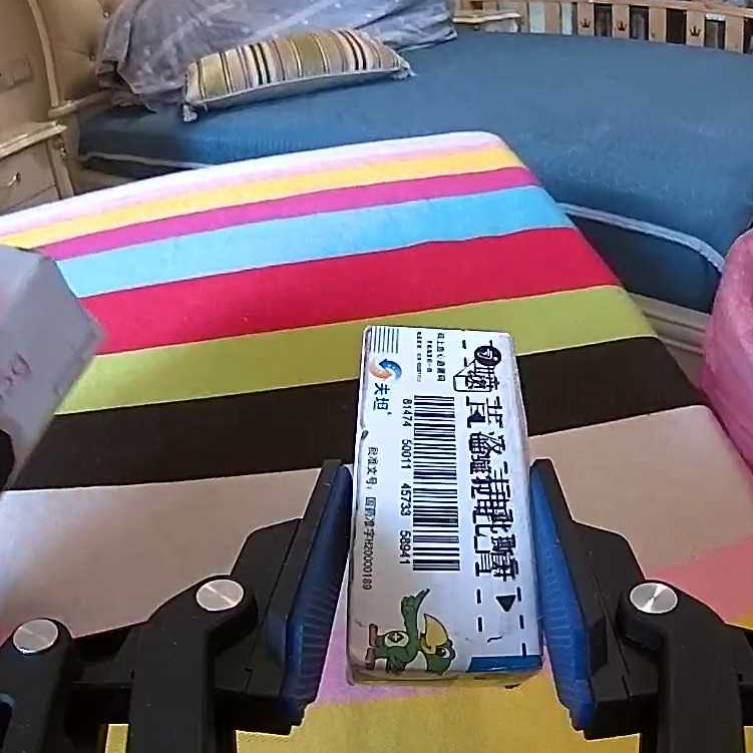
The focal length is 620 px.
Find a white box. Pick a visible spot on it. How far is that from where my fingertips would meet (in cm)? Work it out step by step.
Where the fingertips would meet: at (443, 500), depth ≈ 12.9 cm
White box: at (441, 551), depth ≈ 9.9 cm
Forward = object depth − fingertip depth = 9.9 − 12.9 = -3.0 cm
Right of the fingertips ≈ -0.1 cm
Down from the fingertips ≈ 0.1 cm
Total distance = √(forward² + right² + down²) = √((-3.0)² + (-0.1)² + 0.1²) = 3.0 cm
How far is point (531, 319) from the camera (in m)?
0.259
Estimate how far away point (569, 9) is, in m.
3.007
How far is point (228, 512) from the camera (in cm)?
17.9
